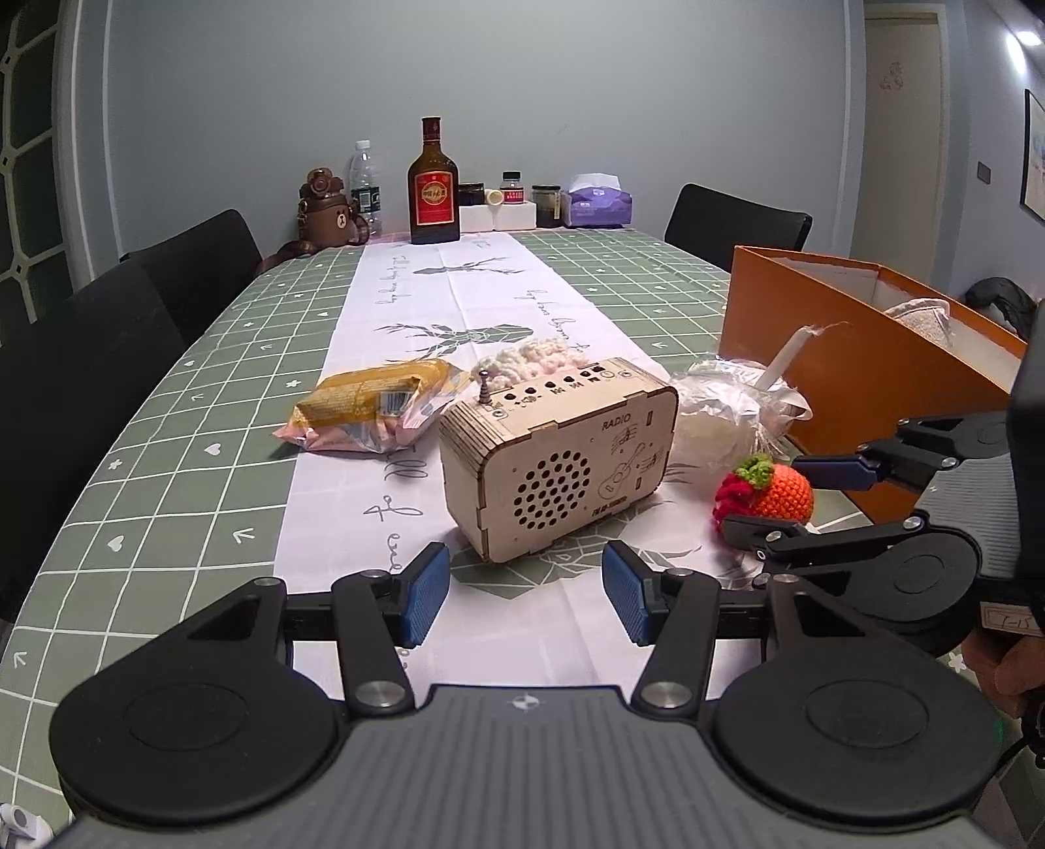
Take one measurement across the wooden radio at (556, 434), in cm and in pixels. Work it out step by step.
Real size ≈ 7.8 cm
Endpoints: (541, 377), (582, 527)
Size in pixels = √((582 − 541)² + (527 − 377)²) = 156 px
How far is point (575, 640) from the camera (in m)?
0.195
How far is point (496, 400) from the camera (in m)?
0.217
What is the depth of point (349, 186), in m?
0.918
